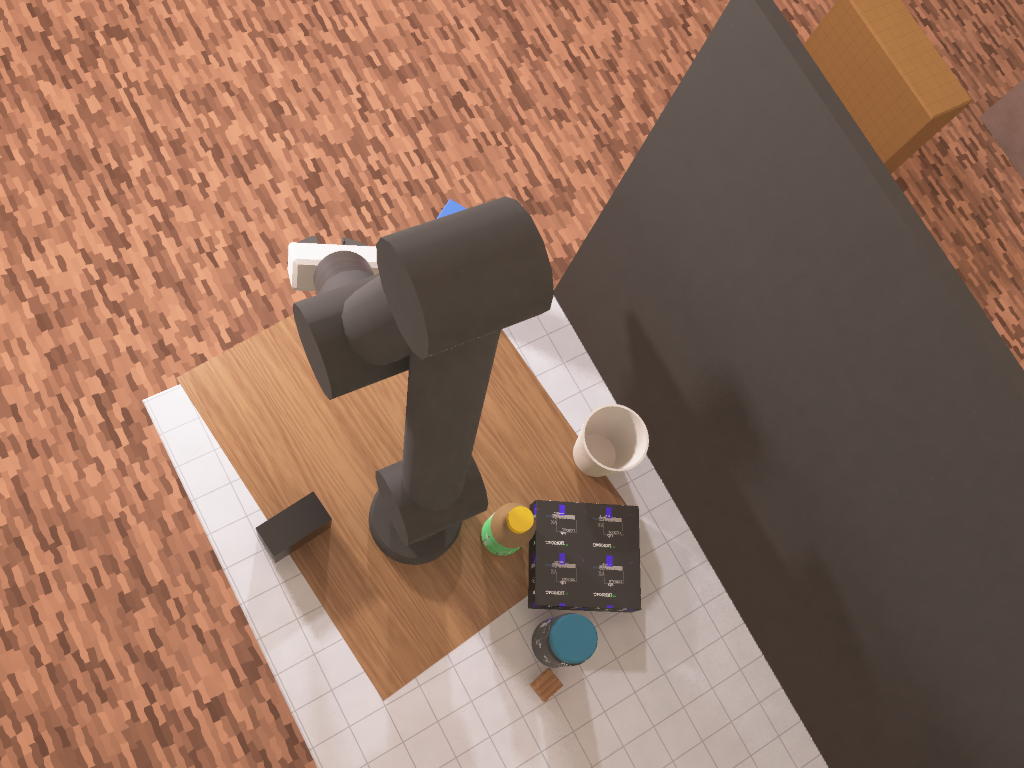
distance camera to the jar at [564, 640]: 1091 mm
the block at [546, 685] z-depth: 1157 mm
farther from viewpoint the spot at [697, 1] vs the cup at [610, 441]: The spot at [697, 1]
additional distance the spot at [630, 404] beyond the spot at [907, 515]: 542 mm
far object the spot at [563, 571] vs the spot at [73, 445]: The spot at [73, 445]
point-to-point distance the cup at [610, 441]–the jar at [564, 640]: 301 mm
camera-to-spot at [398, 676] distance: 1139 mm
